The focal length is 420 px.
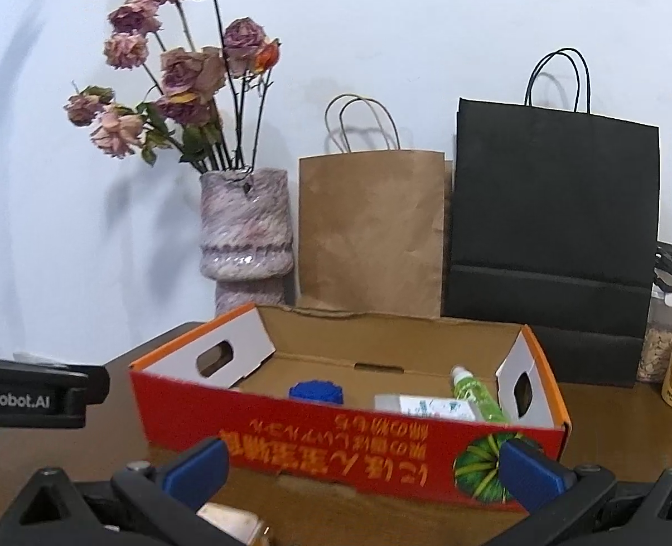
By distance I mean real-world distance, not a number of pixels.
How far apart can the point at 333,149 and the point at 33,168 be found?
792 millimetres

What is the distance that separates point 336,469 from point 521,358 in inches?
8.82

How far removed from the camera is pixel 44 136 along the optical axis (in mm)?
793

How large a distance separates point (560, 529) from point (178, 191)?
748mm

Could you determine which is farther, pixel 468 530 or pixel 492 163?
pixel 492 163

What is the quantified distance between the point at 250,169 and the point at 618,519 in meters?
0.526

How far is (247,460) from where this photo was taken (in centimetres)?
28.4

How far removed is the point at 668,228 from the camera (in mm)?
469

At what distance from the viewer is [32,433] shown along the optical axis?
12.36 inches

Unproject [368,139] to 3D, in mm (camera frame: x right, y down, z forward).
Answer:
(45, -198, 590)

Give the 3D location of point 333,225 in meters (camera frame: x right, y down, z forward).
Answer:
(-0.004, -0.066, 0.566)

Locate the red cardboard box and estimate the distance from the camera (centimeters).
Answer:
(353, 443), 25.2 centimeters

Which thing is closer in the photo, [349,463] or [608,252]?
[349,463]

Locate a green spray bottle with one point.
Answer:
(479, 395)

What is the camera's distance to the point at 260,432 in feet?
0.896

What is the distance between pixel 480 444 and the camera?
22.6 cm

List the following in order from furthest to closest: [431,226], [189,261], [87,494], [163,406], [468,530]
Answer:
[189,261], [431,226], [163,406], [468,530], [87,494]

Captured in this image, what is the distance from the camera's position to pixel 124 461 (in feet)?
0.949

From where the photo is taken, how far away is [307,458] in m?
0.266
